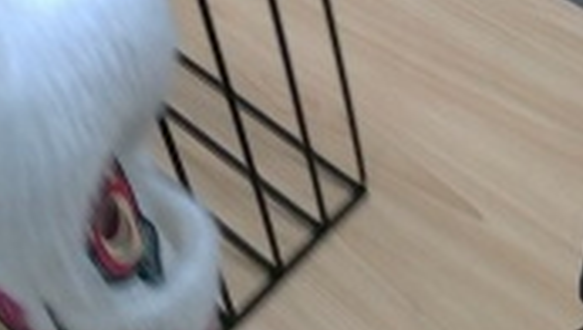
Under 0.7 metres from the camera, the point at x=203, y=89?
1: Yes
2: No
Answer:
1
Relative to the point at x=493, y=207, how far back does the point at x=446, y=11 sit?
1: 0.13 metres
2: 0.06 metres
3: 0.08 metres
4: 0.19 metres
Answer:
3
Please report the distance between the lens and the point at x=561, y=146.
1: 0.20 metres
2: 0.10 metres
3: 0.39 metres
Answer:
3
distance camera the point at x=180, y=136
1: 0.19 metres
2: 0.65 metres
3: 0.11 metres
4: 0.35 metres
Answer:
4
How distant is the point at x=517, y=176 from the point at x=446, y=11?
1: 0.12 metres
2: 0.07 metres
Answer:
1
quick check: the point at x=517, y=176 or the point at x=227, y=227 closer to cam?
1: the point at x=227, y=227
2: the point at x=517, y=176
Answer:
1
